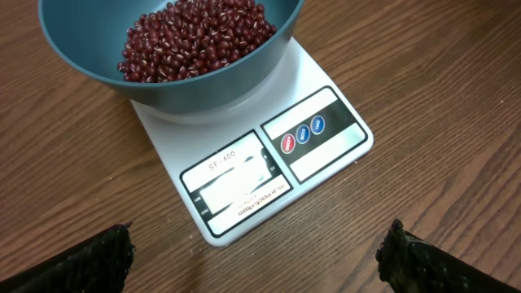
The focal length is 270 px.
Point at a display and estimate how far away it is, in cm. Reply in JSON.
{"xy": [236, 181], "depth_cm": 19.8}
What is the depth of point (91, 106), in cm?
25.1
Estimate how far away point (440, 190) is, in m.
0.20
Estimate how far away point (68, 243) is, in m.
0.20
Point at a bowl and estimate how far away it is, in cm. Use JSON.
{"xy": [85, 24], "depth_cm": 18.7}
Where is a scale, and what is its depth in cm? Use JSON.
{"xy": [248, 153], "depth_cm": 20.4}
